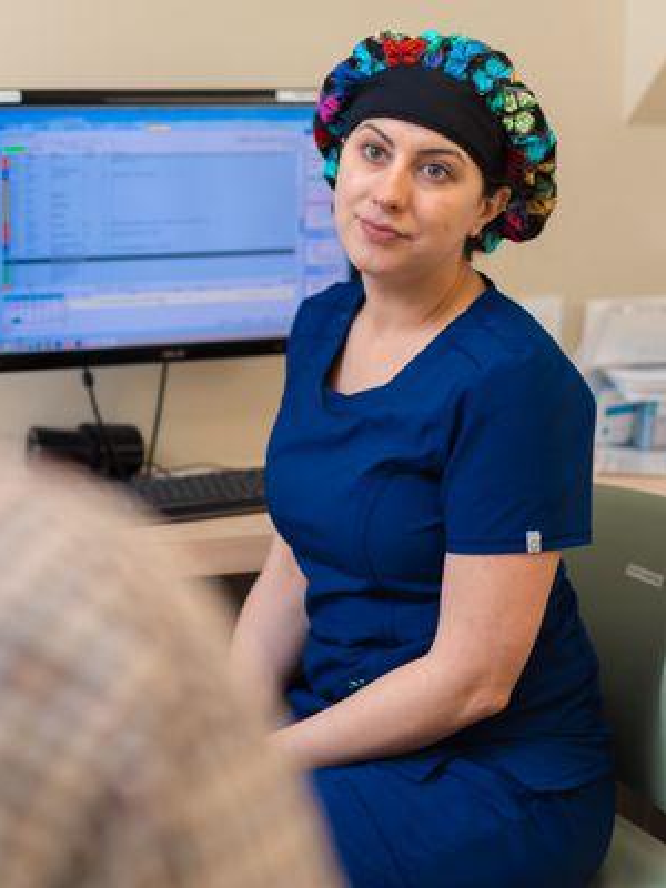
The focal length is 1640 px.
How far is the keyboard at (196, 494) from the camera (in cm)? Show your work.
Edge pixels: (127, 488), (262, 479)
Physical size ≈ 18.9 cm
Size in the image = √((262 - 127)² + (488 - 479)²) = 135 px
Distance from the camera = focal length × physical size / size in the image = 1640 × 18.9 / 135 = 229.6 cm
